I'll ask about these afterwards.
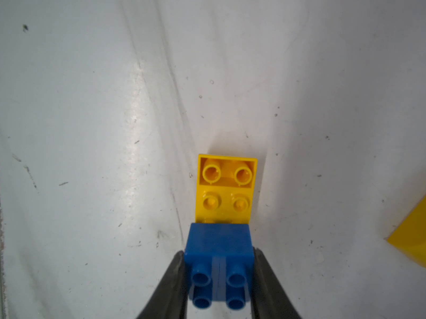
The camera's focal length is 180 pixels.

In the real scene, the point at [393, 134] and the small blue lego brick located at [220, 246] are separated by 13.0 centimeters, point to point.
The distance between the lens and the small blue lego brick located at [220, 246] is 8.0 centimeters.
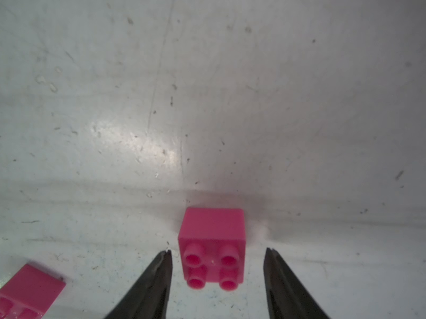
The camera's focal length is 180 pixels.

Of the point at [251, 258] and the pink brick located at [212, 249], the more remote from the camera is the point at [251, 258].
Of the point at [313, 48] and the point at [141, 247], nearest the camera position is the point at [313, 48].
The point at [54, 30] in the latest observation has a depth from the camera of 6.9 centimeters.
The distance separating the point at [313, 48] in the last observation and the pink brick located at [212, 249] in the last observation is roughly 8.6 centimeters.
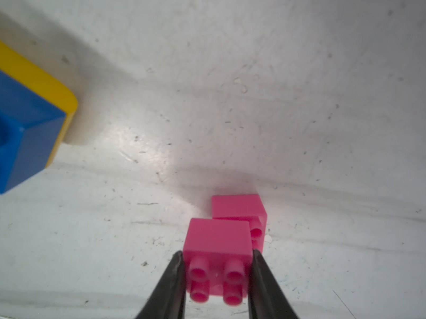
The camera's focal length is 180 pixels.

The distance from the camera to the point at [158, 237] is 12.8 centimeters.
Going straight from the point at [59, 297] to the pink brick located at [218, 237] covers 15.9 centimeters.
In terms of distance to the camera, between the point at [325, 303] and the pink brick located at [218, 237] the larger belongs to the point at [325, 303].
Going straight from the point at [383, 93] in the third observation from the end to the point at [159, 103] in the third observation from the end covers 13.9 centimeters.
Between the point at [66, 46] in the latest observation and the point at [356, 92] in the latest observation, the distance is 14.4 centimeters.
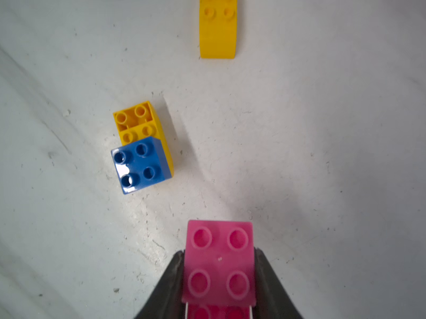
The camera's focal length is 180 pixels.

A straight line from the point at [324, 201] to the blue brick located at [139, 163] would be 16.5 centimeters long.
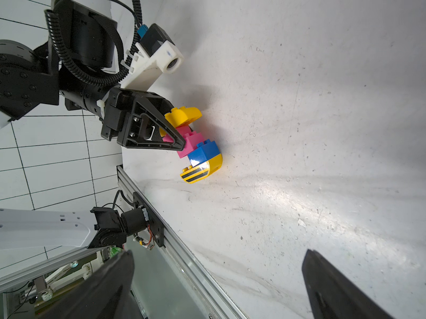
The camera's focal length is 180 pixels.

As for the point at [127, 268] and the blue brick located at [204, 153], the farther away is the blue brick located at [204, 153].
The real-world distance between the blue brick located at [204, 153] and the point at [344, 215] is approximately 16.3 centimeters.
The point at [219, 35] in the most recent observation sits 23.1 centimeters from the camera.
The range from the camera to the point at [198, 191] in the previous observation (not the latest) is 16.6 centimeters.
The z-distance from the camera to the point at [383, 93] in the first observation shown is 10.9 centimeters.
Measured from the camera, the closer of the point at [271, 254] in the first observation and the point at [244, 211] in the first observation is the point at [244, 211] in the first observation.
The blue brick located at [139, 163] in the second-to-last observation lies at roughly 12.9 centimeters from the camera.
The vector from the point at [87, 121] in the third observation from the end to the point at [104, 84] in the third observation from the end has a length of 2.1 centimeters.
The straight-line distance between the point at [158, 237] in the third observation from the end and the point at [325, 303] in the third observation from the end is 17.2 centimeters.
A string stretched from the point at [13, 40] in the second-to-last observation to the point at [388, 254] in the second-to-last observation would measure 39.9 centimeters.
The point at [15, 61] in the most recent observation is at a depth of 21.7 centimeters.
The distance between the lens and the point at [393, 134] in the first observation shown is 11.4 centimeters.
